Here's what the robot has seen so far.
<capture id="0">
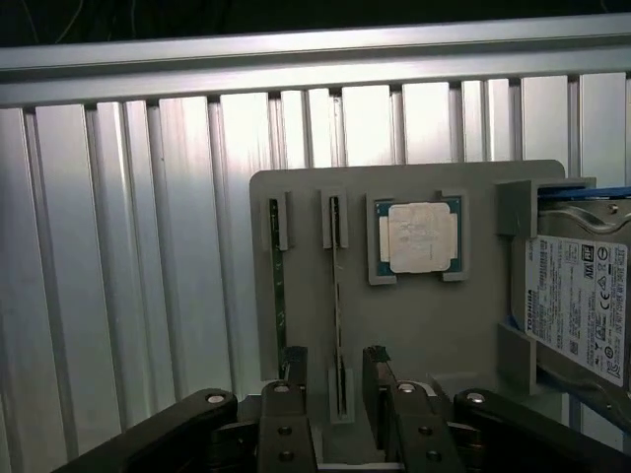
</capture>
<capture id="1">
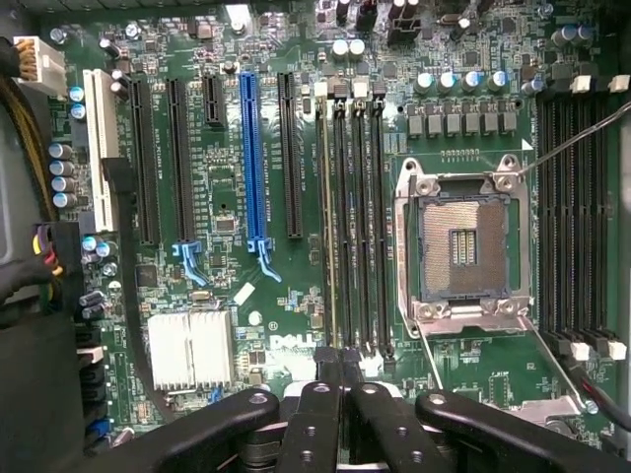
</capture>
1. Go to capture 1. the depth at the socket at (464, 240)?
roughly 221 millimetres
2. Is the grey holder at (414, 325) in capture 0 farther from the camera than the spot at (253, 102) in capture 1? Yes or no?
yes
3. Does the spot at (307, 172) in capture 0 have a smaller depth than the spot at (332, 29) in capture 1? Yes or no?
no
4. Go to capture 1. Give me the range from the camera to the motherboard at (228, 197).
roughly 221 millimetres
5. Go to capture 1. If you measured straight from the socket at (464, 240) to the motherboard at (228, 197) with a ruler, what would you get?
roughly 137 millimetres
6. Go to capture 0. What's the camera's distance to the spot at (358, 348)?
roughly 258 millimetres
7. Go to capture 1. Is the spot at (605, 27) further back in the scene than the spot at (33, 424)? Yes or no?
yes
